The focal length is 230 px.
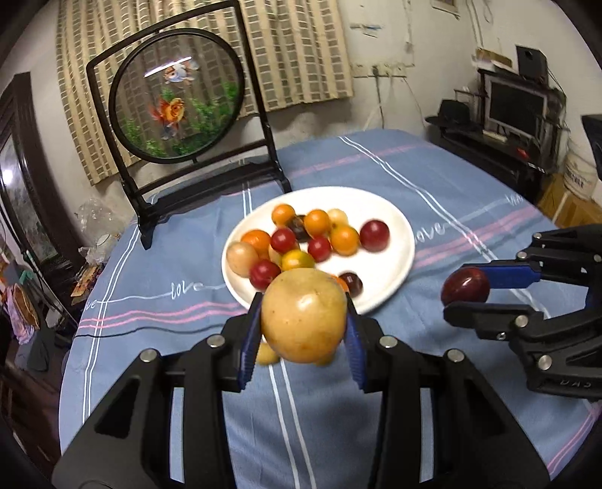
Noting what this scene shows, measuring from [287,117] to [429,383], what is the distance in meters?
1.16

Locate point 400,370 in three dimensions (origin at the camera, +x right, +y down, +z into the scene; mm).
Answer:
(32, 42, 60)

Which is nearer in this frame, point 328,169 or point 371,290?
point 371,290

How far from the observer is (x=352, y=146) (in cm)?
57.5

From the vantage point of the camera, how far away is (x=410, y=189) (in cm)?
38.7

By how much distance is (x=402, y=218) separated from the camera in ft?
0.97

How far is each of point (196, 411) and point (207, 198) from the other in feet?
1.78

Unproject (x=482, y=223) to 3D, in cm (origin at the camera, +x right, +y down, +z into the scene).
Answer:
(28.9, -2.4, 28.4)

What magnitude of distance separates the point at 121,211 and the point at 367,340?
4.791 feet

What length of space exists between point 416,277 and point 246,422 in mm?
245

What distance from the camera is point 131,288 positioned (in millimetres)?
321

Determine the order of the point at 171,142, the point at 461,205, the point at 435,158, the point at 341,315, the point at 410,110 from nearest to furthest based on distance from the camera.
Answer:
the point at 341,315 → the point at 461,205 → the point at 171,142 → the point at 435,158 → the point at 410,110

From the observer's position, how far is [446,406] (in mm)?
46

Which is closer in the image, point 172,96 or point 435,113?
point 172,96

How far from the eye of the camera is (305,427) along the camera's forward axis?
0.15 m

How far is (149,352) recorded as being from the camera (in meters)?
0.06

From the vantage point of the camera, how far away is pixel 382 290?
0.23 m

